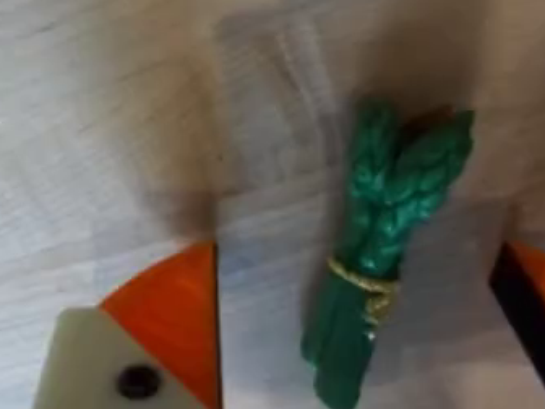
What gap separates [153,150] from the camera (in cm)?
18.5

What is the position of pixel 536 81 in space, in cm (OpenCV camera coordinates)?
(7.8, -3.6, 18.7)

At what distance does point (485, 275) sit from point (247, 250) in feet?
0.272

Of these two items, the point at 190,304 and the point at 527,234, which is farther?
the point at 527,234

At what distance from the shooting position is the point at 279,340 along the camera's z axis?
215 millimetres

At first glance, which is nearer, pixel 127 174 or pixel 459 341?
pixel 127 174

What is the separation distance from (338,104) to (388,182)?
31 millimetres

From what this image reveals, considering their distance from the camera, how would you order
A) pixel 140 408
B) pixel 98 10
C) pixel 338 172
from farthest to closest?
pixel 338 172 > pixel 98 10 > pixel 140 408

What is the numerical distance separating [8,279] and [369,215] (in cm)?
12.3

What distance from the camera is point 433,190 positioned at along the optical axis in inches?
6.50

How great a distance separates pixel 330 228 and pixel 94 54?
9.2 centimetres

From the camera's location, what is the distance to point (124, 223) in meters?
0.193

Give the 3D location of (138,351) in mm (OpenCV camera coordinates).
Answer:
(-29, 32, 123)

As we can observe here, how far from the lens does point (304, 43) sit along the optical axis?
177 mm

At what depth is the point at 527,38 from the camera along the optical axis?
0.598ft

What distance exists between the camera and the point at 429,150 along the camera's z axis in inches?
6.41

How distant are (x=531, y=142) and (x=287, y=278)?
0.088 metres

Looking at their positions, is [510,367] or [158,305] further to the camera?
[510,367]

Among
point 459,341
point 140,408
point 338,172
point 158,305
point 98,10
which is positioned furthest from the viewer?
point 459,341

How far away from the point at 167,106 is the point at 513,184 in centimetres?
11.3

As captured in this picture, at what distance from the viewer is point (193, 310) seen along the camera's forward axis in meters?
0.140

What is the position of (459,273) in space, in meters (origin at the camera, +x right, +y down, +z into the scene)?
(0.064, 0.024, 0.211)

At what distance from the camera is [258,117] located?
7.23 inches
